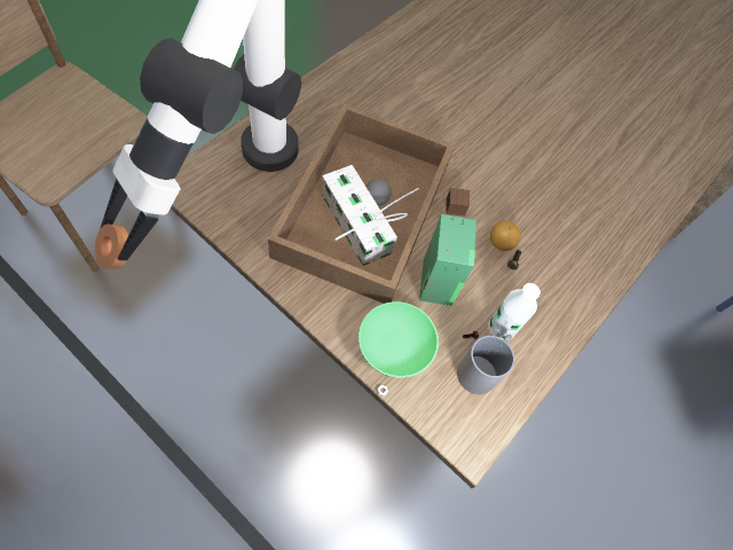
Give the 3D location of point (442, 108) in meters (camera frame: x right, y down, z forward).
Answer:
(0.183, -0.400, 1.427)

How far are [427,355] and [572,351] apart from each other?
297mm

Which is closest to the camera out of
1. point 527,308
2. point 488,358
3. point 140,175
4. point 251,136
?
point 140,175

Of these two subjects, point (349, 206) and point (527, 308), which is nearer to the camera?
point (527, 308)

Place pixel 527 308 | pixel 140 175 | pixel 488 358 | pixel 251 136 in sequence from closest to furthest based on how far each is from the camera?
pixel 140 175, pixel 527 308, pixel 488 358, pixel 251 136

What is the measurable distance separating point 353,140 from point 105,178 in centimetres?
141.8

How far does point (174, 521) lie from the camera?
182.0 centimetres

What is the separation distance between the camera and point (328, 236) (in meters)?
1.230

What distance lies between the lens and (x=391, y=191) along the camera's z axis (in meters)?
1.253

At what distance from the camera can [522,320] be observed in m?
1.071

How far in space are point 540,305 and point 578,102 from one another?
588 mm

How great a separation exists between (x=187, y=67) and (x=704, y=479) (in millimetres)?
2122

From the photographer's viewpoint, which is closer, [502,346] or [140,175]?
[140,175]

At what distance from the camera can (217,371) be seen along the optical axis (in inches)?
80.49

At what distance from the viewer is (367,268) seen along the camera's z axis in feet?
3.952

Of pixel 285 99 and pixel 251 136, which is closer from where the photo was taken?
pixel 285 99

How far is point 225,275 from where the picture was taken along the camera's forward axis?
221.2 cm

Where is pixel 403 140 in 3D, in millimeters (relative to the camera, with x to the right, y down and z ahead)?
(82, -297, 1312)

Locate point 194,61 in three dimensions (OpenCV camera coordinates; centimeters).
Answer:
(-23.0, -28.5, 79.2)

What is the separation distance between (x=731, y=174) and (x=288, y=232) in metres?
1.759

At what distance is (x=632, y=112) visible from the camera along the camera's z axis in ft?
4.866

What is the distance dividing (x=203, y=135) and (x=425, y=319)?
171.7cm

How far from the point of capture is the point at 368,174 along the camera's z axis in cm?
131.2
